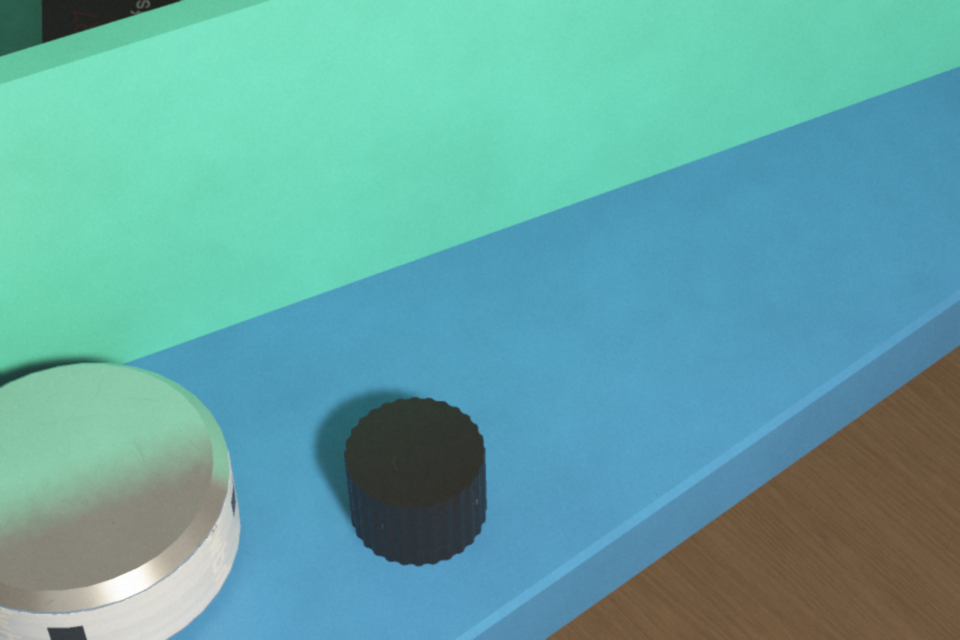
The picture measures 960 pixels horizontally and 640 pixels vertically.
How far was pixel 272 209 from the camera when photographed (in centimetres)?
60.5

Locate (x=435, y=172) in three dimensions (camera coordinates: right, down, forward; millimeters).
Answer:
(-14, -45, 625)

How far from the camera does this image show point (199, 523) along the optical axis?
0.540 metres

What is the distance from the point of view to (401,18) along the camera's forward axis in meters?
0.575

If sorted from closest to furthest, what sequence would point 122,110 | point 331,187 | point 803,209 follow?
point 122,110, point 331,187, point 803,209

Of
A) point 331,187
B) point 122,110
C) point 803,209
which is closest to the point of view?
point 122,110

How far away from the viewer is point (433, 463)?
56.0 centimetres

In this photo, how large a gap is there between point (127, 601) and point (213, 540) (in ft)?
0.097

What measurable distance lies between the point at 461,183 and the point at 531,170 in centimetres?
2.5

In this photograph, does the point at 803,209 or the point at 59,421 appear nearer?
the point at 59,421

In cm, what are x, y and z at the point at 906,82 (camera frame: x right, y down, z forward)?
(14.7, -8.2, 69.8)

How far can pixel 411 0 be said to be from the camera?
0.572 metres

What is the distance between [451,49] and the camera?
1.942ft

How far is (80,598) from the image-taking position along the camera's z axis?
526mm

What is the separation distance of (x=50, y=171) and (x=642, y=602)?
108.5cm

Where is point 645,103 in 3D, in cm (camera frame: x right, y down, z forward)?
(5.3, -6.9, 64.6)

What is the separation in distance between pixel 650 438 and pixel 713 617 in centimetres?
100.0

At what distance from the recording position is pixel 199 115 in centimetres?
56.7

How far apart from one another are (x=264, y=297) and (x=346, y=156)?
5.6cm

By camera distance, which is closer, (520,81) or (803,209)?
(520,81)

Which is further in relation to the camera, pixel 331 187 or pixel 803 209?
pixel 803 209

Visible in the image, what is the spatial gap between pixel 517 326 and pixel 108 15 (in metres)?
0.193

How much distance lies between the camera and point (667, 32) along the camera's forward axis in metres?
0.628
